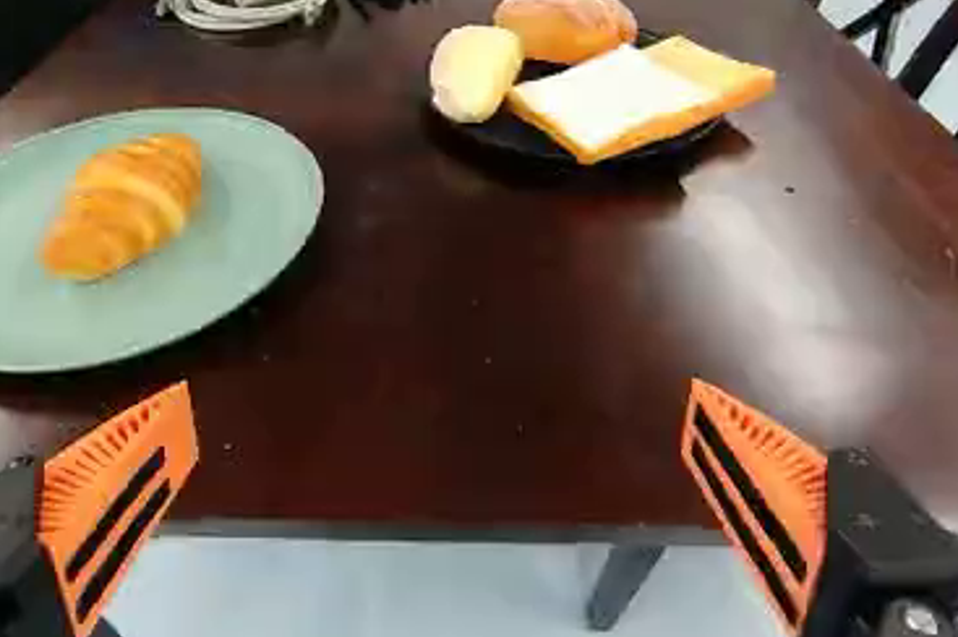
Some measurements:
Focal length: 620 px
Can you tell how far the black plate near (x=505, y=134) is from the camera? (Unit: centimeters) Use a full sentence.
Measured from the camera, the black plate near (x=505, y=134) is 47.6 centimeters away.

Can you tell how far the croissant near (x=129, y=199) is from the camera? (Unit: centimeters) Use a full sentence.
Measured from the camera, the croissant near (x=129, y=199) is 37.3 centimeters away.

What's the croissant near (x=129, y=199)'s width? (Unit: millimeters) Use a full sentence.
In reality, the croissant near (x=129, y=199) is 68 millimeters wide.

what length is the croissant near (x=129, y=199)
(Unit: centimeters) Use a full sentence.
The estimate for the length of the croissant near (x=129, y=199) is 11.1 centimeters.

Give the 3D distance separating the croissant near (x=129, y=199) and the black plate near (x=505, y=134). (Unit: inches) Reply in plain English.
Straight-line distance, the croissant near (x=129, y=199) to the black plate near (x=505, y=134): 10.5 inches.

